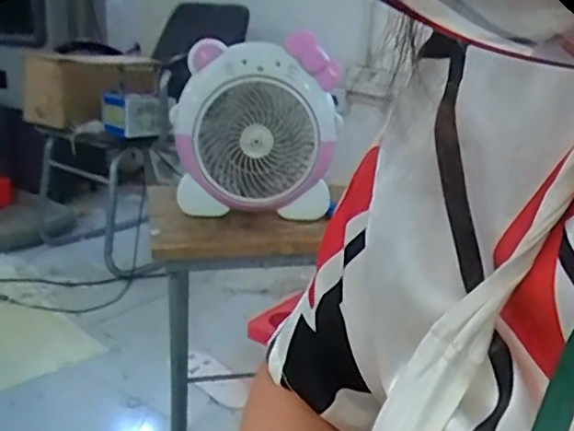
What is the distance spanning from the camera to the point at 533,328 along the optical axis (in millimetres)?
218

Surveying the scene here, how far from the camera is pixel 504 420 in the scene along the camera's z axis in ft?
0.67

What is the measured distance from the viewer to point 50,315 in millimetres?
1684

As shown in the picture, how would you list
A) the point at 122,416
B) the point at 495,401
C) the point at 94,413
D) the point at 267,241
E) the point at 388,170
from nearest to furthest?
the point at 495,401 < the point at 388,170 < the point at 267,241 < the point at 122,416 < the point at 94,413

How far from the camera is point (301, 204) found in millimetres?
975

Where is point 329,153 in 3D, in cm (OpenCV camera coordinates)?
(6.7, -9.7, 95.8)

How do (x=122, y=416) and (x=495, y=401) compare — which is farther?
(x=122, y=416)

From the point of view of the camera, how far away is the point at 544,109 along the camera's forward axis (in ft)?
0.71

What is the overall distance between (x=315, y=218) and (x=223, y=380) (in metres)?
0.51

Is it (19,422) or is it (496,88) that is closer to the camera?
(496,88)

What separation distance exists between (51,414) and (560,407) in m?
1.37

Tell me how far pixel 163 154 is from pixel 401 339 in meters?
2.29

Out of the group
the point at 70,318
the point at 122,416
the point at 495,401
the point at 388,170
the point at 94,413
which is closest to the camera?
the point at 495,401

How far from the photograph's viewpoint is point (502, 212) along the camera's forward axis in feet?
0.72

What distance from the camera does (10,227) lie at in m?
2.31

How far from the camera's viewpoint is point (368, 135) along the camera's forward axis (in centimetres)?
101.0

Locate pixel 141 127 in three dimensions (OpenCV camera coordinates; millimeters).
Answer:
(-490, -295, 2054)

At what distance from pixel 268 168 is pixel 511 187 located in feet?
2.47

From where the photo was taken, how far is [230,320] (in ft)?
5.19

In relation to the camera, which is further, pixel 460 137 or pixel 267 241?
pixel 267 241

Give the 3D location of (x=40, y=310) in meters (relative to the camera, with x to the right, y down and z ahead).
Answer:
(-0.692, 0.268, 1.720)

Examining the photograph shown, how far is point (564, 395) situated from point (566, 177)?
71 mm

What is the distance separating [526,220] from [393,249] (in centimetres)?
5.8
